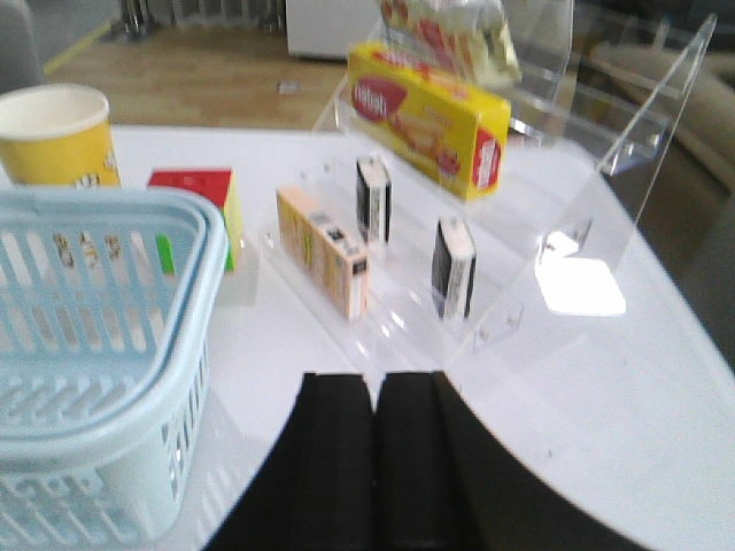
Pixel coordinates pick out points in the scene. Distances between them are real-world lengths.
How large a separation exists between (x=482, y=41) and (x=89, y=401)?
0.454 metres

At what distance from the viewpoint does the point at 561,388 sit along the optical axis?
531 millimetres

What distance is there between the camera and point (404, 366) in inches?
21.39

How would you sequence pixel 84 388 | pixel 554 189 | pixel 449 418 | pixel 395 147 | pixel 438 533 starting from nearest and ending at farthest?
1. pixel 438 533
2. pixel 449 418
3. pixel 84 388
4. pixel 395 147
5. pixel 554 189

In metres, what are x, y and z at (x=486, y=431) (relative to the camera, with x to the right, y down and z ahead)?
(0.020, 0.027, 0.091)

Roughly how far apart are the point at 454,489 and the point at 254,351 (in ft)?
1.596

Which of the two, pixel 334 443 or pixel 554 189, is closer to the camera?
pixel 334 443

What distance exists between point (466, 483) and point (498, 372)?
1.596ft

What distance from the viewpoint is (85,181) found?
22.34 inches

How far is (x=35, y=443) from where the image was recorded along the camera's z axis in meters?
0.257

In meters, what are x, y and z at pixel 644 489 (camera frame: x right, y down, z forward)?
(0.224, 0.181, 0.454)

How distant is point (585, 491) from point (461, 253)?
0.213 m

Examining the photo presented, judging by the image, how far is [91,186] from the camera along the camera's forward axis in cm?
57.3

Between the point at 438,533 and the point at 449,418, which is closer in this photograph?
the point at 438,533

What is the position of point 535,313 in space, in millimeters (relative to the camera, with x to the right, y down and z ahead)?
(184, 56, 608)

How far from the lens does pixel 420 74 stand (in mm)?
510

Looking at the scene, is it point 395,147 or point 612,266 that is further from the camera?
point 612,266

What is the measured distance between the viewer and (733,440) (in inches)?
19.40

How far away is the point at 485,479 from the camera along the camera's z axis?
78 mm

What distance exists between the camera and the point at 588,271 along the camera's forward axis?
0.668 metres

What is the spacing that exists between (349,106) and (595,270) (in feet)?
1.135

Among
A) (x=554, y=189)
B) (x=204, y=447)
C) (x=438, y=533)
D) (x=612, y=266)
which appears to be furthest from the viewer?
(x=554, y=189)

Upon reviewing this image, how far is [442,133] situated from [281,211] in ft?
0.709
